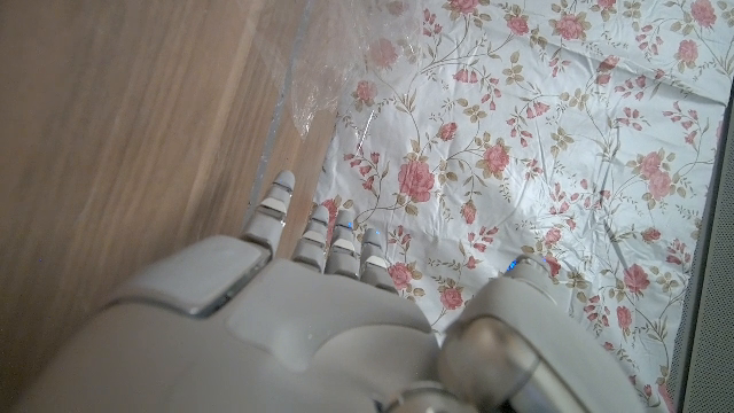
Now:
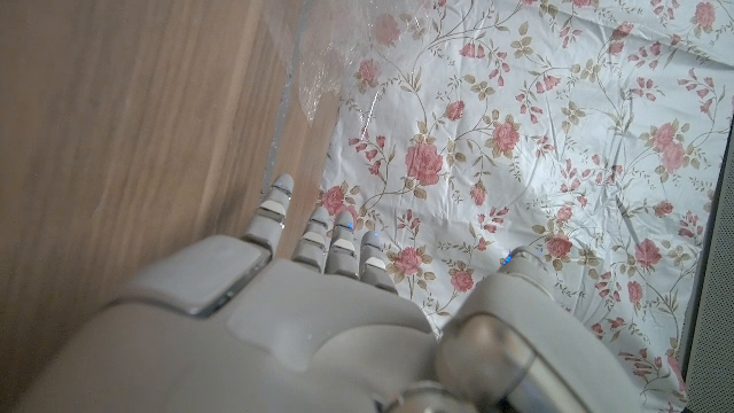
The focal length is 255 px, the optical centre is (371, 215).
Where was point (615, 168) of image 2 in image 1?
[603, 193]
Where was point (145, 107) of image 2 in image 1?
[133, 124]
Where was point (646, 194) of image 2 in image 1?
[633, 220]
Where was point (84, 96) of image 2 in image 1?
[77, 116]
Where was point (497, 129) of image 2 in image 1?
[488, 150]
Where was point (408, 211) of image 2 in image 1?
[400, 227]
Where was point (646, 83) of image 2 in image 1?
[632, 113]
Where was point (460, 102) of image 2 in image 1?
[453, 124]
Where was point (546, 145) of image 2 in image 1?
[535, 168]
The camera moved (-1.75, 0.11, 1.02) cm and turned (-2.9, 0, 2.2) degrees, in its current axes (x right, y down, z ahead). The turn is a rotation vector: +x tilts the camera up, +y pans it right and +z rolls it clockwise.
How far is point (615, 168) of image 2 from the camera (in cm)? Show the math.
Match in image 1: (603, 193)
Lens distortion: small
Corrected for the turn = (603, 193) rotated by (2.9, 0, -2.2) degrees = (603, 171)
Shift in x = 603 - 615 = -12 px
Pixels from centre = 603 - 371 = 232 px
Depth = (focal length · move right - pixels from centre · move ahead) / shift = (255 · (-1.75) - 232 · 1.02) / (-12) = (-446.25 - 236.64) / (-12) = -682.89 / (-12) = 56.9 cm
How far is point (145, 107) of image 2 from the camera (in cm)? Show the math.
Match in image 1: (133, 124)
Lens distortion: small, but non-square pixels can throw off triangulation
Depth ≈ 10.5 cm
